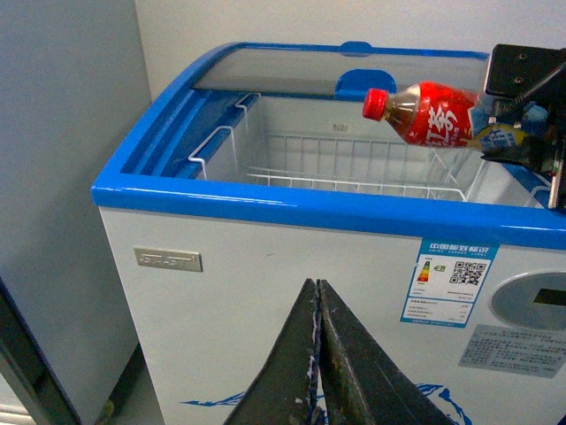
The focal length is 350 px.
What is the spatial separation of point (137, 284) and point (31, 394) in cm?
41.5

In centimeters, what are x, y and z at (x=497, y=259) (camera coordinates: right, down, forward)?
(18.5, 3.6, 30.2)

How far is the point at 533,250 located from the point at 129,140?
39.6 cm

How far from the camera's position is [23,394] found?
59.4 cm

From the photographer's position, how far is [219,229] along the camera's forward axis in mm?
325

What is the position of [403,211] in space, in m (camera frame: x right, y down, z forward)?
(0.101, -0.005, 0.295)

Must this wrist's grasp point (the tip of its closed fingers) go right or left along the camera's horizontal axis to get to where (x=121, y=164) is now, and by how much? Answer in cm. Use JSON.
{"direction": "left", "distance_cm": 16.6}

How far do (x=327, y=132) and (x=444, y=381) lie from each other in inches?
21.93

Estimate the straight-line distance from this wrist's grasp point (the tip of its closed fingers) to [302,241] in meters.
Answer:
0.217

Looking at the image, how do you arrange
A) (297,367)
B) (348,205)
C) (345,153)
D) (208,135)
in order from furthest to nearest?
(345,153) > (208,135) > (348,205) > (297,367)

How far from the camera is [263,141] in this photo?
0.802 m

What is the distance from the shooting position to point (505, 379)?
0.381 metres

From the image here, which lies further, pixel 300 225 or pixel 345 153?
pixel 345 153

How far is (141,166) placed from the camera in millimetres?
356

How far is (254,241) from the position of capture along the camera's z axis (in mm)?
326

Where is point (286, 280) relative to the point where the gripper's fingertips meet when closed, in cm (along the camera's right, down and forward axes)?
(-0.6, 4.0, 24.4)

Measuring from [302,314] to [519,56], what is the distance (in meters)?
0.307

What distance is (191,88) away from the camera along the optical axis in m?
0.488

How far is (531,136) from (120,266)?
406 millimetres

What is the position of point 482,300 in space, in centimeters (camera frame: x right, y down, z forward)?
(18.6, 7.7, 32.7)

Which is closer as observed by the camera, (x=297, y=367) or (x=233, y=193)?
(x=297, y=367)

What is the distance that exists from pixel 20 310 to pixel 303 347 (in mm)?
627

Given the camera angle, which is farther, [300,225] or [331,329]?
[300,225]

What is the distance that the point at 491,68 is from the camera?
28.3 cm

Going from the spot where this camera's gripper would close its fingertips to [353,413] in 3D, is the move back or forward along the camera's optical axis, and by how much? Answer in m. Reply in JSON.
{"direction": "back", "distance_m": 0.036}

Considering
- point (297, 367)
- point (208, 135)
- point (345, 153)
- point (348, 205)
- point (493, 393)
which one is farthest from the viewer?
point (345, 153)

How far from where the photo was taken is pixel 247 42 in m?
0.740
